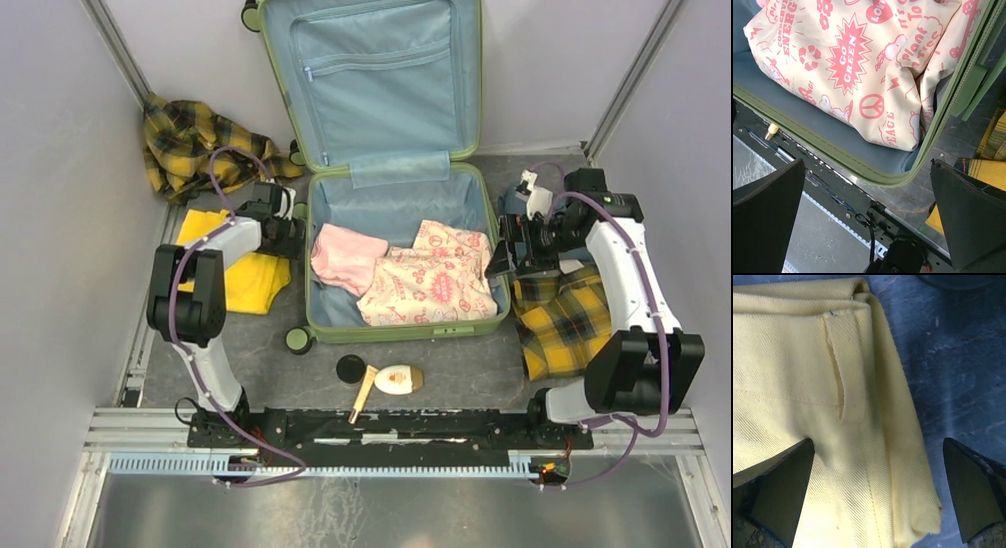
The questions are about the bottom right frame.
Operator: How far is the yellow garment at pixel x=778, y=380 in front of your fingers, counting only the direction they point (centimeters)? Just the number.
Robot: 2.2
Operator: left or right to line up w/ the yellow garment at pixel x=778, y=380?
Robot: left
